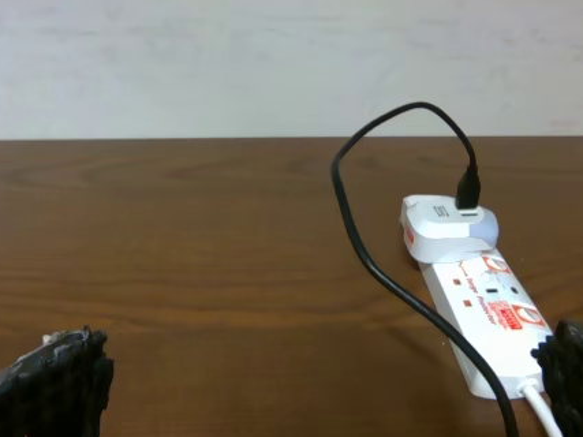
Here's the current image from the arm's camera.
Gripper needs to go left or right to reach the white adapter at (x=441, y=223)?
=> right
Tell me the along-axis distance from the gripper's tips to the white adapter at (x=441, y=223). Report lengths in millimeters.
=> 233 mm
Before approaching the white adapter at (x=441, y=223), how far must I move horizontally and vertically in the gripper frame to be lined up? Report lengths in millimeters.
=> right 96 mm, then down 82 mm
